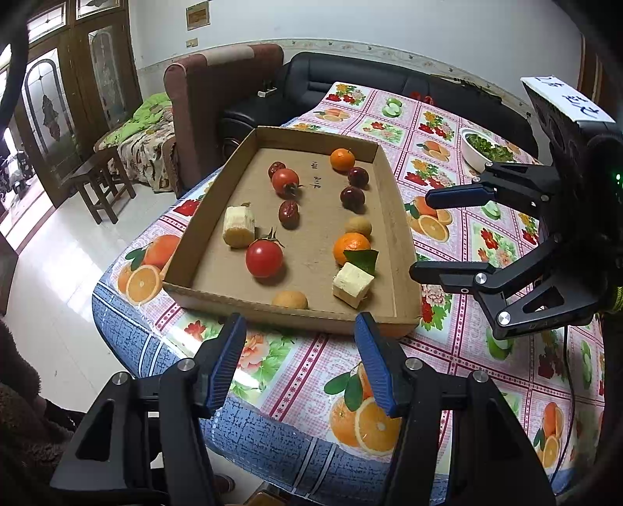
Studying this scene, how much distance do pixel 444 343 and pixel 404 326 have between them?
0.217 ft

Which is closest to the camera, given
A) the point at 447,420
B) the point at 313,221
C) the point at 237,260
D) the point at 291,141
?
the point at 447,420

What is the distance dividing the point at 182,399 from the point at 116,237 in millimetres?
1752

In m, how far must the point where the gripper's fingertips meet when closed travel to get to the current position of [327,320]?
0.036

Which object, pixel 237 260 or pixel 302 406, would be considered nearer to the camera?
pixel 302 406

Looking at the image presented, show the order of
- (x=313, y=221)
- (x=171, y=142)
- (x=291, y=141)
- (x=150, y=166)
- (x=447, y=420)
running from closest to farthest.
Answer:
(x=447, y=420), (x=313, y=221), (x=291, y=141), (x=171, y=142), (x=150, y=166)

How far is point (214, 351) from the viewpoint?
83mm

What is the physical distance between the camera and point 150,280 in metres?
0.205

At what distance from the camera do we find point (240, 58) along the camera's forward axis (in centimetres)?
105.4

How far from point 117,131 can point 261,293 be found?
2400mm

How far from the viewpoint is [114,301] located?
189 millimetres

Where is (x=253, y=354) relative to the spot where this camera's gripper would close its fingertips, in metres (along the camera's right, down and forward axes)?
(-0.035, 0.041, 0.041)

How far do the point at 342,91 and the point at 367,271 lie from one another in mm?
552

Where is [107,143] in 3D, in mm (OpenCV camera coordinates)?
(-1711, -994, 1450)

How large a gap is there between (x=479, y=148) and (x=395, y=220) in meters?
0.345

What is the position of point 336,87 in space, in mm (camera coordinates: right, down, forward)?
(100, -450, 526)

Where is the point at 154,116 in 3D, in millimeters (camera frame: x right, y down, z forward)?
(-1288, -1235, 1578)

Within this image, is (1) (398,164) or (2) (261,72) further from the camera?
(2) (261,72)

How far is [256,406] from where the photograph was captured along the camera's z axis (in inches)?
5.69

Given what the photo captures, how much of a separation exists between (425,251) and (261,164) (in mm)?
254

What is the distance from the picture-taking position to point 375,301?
20.7 cm

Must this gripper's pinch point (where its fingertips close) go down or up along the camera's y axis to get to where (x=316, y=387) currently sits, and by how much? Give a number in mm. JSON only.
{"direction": "down", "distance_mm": 61}

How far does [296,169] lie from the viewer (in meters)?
0.327

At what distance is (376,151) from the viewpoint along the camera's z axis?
343mm

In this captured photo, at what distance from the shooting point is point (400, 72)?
1.093 meters

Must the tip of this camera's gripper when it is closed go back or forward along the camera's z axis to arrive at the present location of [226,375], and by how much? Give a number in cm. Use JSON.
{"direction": "back", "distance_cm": 4.8}

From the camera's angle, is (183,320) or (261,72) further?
(261,72)
